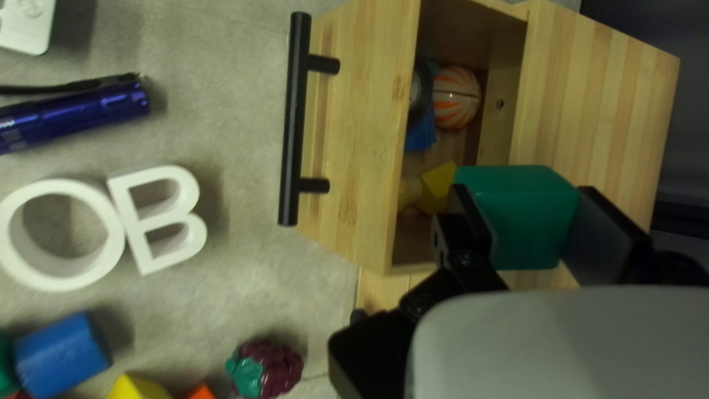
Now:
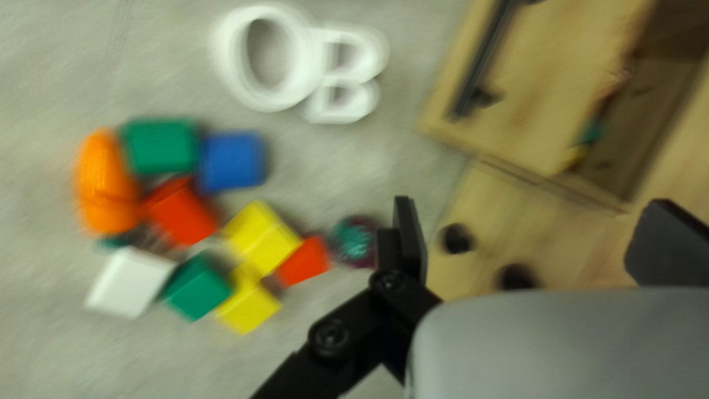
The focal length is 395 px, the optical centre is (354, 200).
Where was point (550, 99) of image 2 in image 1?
[361, 186]
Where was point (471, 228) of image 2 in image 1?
[380, 305]
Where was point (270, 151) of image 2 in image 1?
[116, 319]
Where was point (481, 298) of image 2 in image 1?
on the gripper
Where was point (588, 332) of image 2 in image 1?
on the gripper
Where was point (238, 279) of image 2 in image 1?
out of view
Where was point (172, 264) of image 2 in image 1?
out of view
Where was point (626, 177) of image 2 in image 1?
hidden
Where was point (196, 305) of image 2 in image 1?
out of view
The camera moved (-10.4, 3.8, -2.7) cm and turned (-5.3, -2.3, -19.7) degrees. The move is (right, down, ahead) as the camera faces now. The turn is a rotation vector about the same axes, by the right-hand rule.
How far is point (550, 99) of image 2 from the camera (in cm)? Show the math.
Same point in image 1: (361, 186)
Lens distortion: small
With the camera's turn undone = (361, 186) rotated by (5.3, 2.3, 19.7) degrees = (387, 156)
Disparity in x = 387 − 550 = -163 px
Pixels from centre = 387 − 354 = 33 px
Depth = (focal length × move right − pixels from centre × move ahead) ÷ disparity = (395 × (-10.4) − 33 × (-2.7)) ÷ (-163) = (-4108 − (-89.1)) ÷ (-163) = -4018.9 ÷ (-163) = 24.7 cm
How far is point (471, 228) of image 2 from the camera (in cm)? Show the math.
Same point in image 1: (380, 305)
Lens distortion: small
With the camera's turn undone = (380, 305) rotated by (5.3, 2.3, 19.7) degrees = (365, 273)
Disparity in x = 365 − 471 = -106 px
Pixels from centre = 365 − 354 = 11 px
Depth = (focal length × move right − pixels from centre × move ahead) ÷ disparity = (395 × (-10.4) − 11 × (-2.7)) ÷ (-106) = (-4108 − (-29.7)) ÷ (-106) = -4078.3 ÷ (-106) = 38.5 cm
